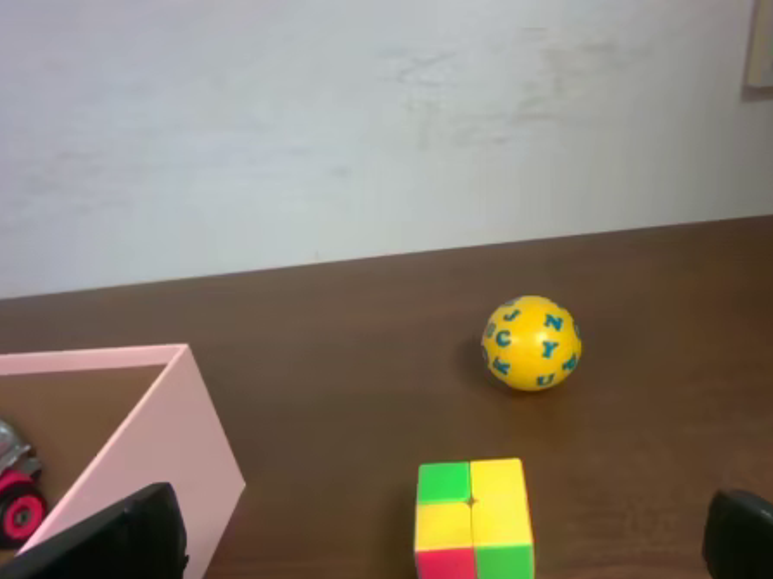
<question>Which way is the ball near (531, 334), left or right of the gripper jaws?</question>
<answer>Right</answer>
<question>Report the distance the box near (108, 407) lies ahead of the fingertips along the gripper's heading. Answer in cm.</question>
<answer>Roughly 17.6 centimetres</answer>
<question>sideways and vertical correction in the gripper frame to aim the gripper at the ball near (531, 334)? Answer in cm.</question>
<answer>4.9 centimetres right and 9.1 centimetres down</answer>
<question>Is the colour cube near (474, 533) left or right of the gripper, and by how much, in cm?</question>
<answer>0.9 centimetres right</answer>
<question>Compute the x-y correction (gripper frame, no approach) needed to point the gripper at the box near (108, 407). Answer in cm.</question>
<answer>18.4 centimetres left and 10.0 centimetres down</answer>
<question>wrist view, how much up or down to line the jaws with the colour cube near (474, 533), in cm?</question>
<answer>11.1 centimetres down</answer>
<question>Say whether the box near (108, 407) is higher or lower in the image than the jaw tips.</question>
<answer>Higher</answer>
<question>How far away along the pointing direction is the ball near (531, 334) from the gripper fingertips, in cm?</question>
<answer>Roughly 24.6 centimetres</answer>
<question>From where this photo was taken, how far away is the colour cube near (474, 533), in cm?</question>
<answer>Roughly 23.3 centimetres</answer>
